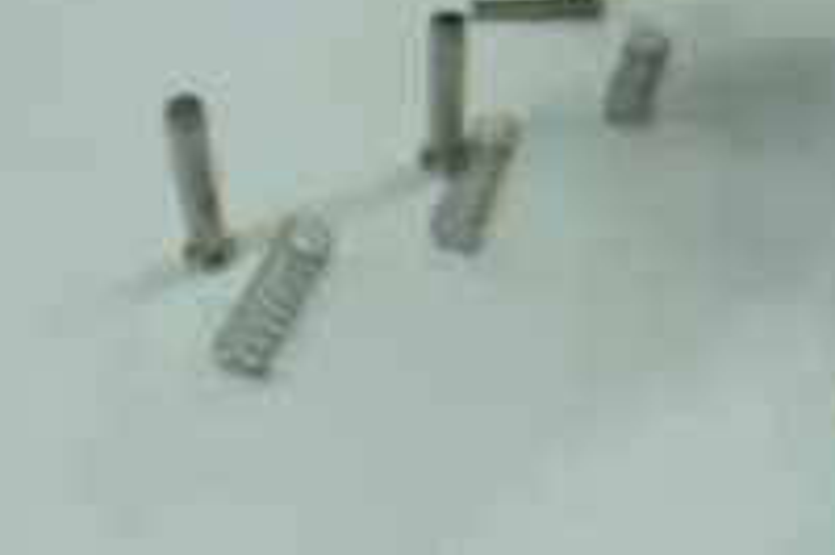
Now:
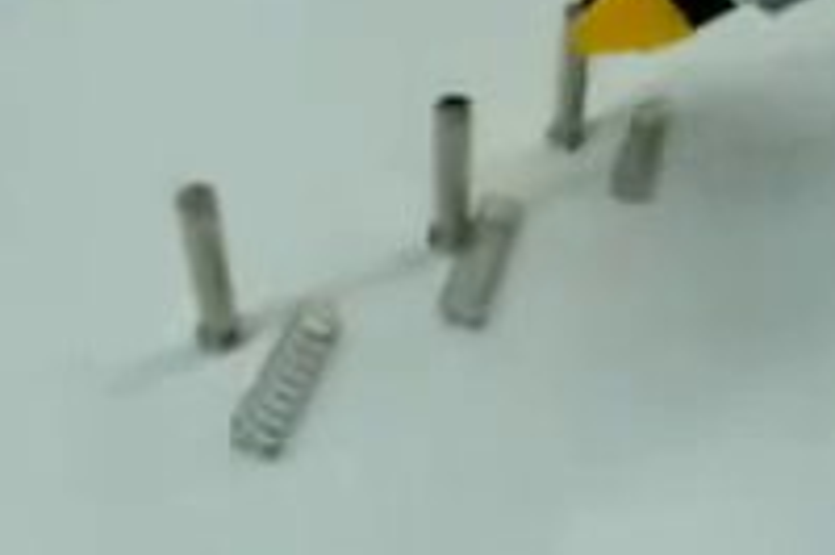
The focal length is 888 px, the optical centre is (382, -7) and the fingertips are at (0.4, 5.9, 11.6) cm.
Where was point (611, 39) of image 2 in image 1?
out of view
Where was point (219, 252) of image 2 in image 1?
[207, 169]
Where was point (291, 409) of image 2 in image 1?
[278, 329]
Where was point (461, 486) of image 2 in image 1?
[450, 412]
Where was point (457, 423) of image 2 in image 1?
[448, 349]
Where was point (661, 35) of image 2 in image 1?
out of view
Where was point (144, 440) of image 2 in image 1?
[130, 362]
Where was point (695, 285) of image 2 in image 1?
[689, 216]
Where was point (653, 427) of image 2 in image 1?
[646, 358]
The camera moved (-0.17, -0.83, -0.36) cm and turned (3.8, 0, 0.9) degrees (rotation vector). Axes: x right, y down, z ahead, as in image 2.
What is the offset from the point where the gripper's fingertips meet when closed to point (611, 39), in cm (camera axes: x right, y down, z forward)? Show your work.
Same point in image 1: out of view, so can't triangulate
Depth by eye ≈ 30.4 cm
Right of the camera ≈ 8.0 cm
Down from the camera ≈ 1.6 cm
From the fingertips = (right, down, depth) - fingertips = (8.0, 1.6, 30.4) - (0.4, 5.9, 11.6) = (7.6, -4.3, 18.8) cm
Is that point where the fingertips would close? no
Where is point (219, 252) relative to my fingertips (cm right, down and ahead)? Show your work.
Same point in image 1: (207, 169)
Lens distortion: too large to triangulate
Depth by eye ≈ 24.3 cm
Right of the camera ≈ -4.7 cm
Down from the camera ≈ 7.4 cm
From the fingertips = (right, down, depth) - fingertips = (-4.7, 7.4, 24.3) - (0.4, 5.9, 11.6) = (-5.1, 1.5, 12.7) cm
Is that point where the fingertips would close? no
